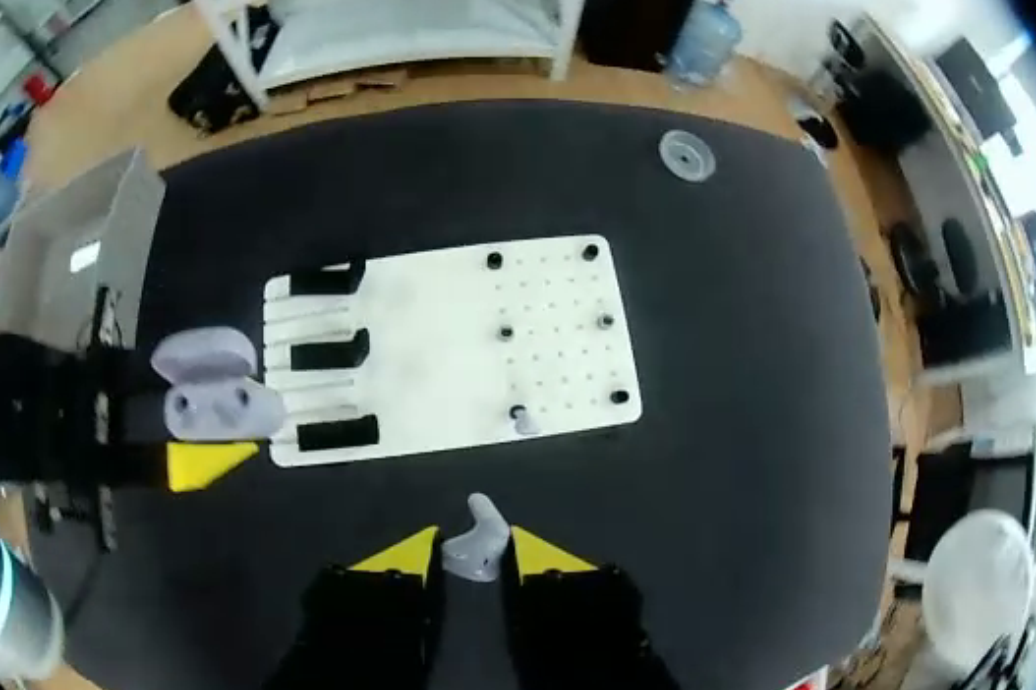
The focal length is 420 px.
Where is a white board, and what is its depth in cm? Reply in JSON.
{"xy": [443, 378], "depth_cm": 31.2}
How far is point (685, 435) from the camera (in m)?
0.317
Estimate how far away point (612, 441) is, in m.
0.315
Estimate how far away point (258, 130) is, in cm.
117.2
